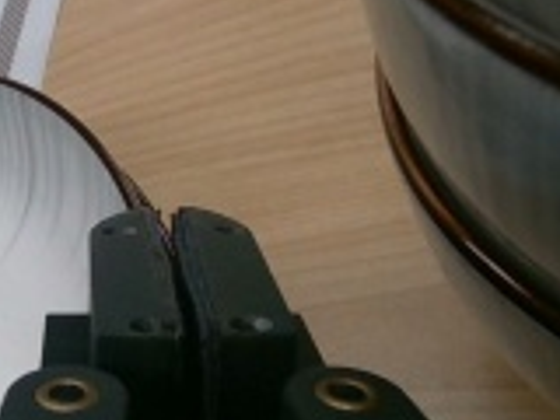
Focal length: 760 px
**Determine whether the spot at pixel 134,397 is positioned at a distance of less than 18 cm from the camera.**
Yes.

**Determine whether the spot at pixel 267,313 is positioned at a distance of less than 16 cm from the camera.**
Yes.

**Determine whether the spot at pixel 82,358 is positioned at a distance of less than 4 cm from the camera.**
No.

**Determine whether the spot at pixel 12,355 is positioned at a distance of less than 30 cm from the camera.**
Yes.

